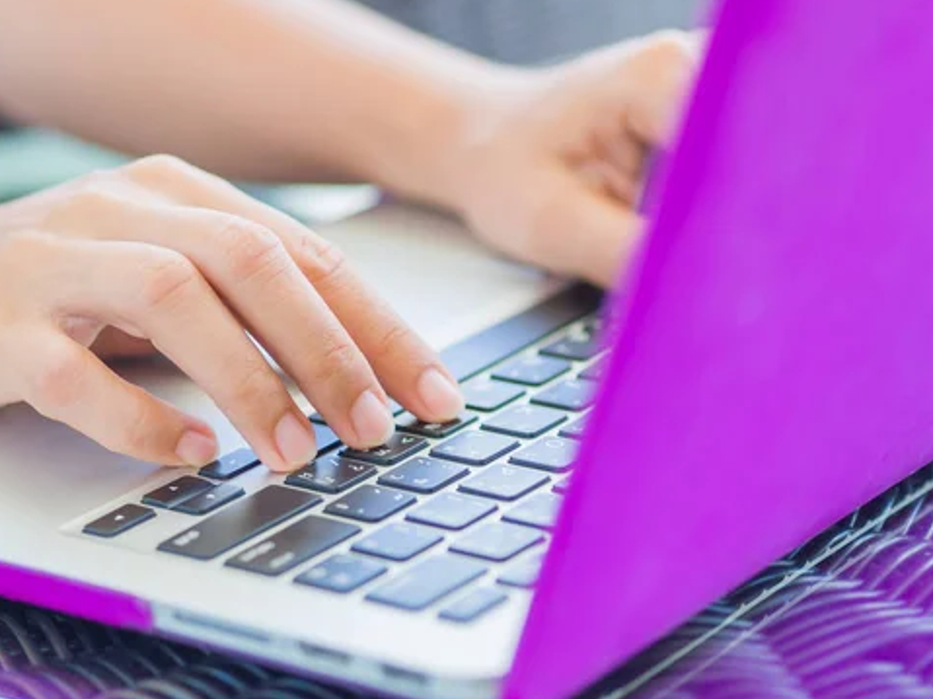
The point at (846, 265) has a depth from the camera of 0.569 m.
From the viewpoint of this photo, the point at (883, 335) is 0.601 m away.
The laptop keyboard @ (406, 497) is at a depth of 0.672 m.
